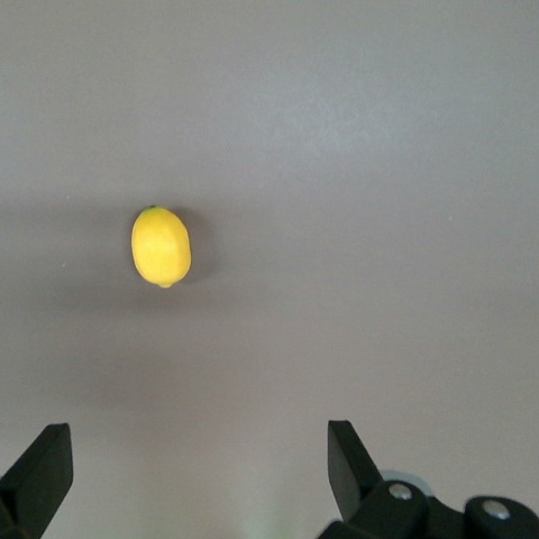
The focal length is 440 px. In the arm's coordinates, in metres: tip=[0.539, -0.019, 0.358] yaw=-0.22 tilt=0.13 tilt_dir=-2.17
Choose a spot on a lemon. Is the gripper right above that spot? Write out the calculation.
Lemon: pixel (160, 236)
Where the gripper would land: (230, 250)
Error right in the picture ≈ -0.072 m
Error up in the picture ≈ 0.026 m
Picture right, in the arm's axes = (cos(yaw), sin(yaw)) = (cos(-0.22), sin(-0.22)) = (0.976, -0.218)
Picture up, in the arm's axes = (-sin(yaw), cos(yaw)) = (0.218, 0.976)
Move = error right × picture right + error up × picture up = -0.072 × (0.976, -0.218) + 0.026 × (0.218, 0.976) = (-0.065, 0.041) m
Goal = tip + move = (0.539, -0.019) + (-0.065, 0.041) = (0.474, 0.022) m
Length of the move = √((-0.065)² + 0.041²) = 0.077 m
Lined up (within 0.02 m)? 0.077 ≥ 0.02, so no
